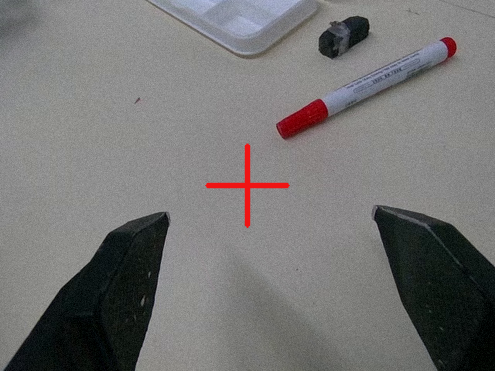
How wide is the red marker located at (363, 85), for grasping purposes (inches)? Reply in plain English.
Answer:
Best guess: 0.6 in.
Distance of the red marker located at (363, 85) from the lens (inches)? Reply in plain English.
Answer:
It's about 7.9 in away.
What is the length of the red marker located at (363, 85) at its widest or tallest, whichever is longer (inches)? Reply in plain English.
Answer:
My estimate is 5.4 in.
